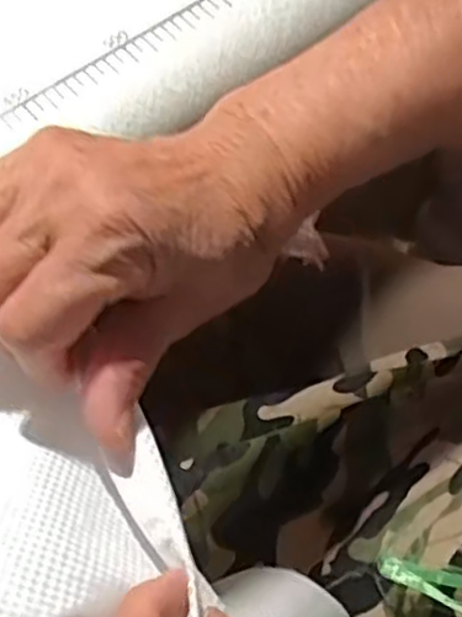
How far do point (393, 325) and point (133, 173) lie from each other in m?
0.319

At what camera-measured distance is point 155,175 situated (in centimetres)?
25.7

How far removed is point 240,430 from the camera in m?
0.464

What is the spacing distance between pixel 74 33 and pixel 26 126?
49mm

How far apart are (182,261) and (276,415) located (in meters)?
0.227

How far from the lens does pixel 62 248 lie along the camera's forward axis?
23.2 cm

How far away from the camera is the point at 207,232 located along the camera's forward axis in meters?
0.257

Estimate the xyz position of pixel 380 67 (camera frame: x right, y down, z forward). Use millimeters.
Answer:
(50, -80, 289)

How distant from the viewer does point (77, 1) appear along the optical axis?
360 millimetres

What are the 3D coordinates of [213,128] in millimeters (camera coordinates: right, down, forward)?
(-6, -60, 288)

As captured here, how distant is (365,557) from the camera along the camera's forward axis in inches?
13.16

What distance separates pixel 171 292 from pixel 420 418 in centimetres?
21.3

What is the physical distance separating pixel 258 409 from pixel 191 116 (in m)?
0.183

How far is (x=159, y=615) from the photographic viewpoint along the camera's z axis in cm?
19.8

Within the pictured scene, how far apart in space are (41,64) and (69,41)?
16 mm

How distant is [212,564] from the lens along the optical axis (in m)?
0.431

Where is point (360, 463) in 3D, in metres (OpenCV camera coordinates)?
(0.068, 0.082, 0.419)

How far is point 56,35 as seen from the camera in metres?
0.350
